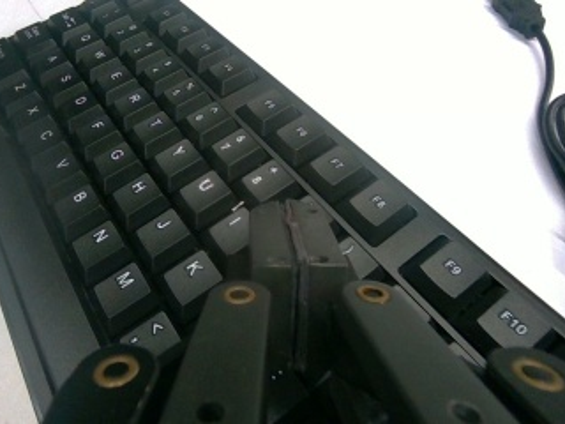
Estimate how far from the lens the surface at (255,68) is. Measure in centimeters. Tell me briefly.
Seen from the camera, the surface at (255,68) lies at a depth of 16.4 cm.

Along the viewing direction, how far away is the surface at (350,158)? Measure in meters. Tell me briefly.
In this image, the depth of the surface at (350,158) is roughly 0.133 m.

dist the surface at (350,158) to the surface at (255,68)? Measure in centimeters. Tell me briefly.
The distance from the surface at (350,158) to the surface at (255,68) is 6.4 cm.

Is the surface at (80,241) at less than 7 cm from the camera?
Nope

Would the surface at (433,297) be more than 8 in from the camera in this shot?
Nope

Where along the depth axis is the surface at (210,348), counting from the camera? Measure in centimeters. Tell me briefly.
The depth of the surface at (210,348) is 5.6 cm.

